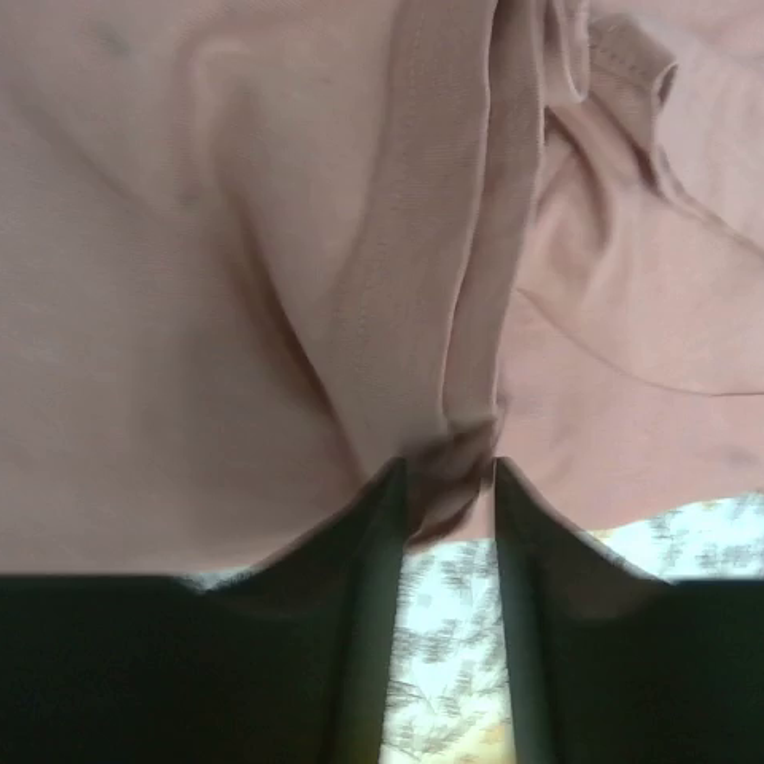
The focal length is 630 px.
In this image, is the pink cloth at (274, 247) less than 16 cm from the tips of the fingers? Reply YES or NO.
YES.

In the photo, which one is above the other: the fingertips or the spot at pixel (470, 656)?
The fingertips.

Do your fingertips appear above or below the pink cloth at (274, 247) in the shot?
Below.

